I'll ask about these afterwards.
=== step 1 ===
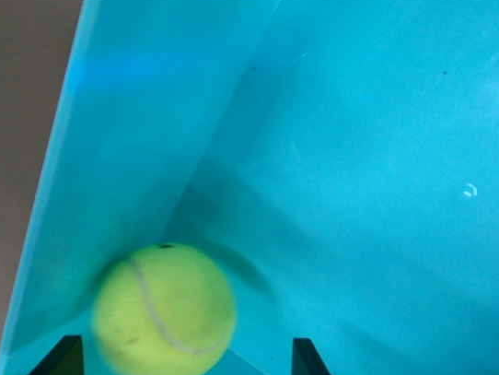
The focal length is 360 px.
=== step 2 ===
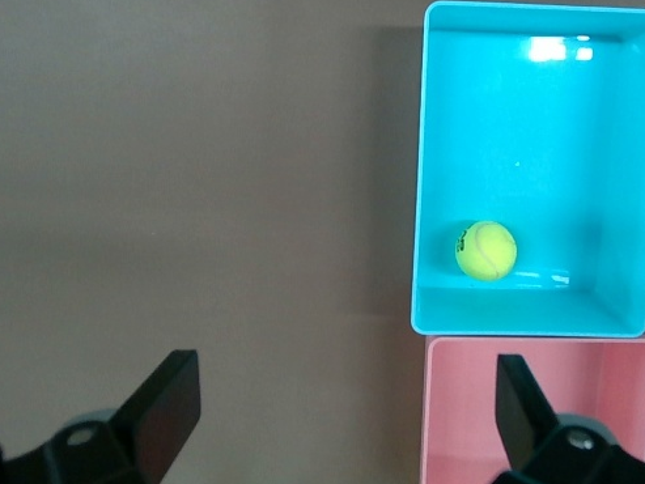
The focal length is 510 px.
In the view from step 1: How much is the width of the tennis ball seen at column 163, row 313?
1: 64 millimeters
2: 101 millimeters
1
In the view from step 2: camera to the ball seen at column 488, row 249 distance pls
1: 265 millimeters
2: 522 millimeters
2
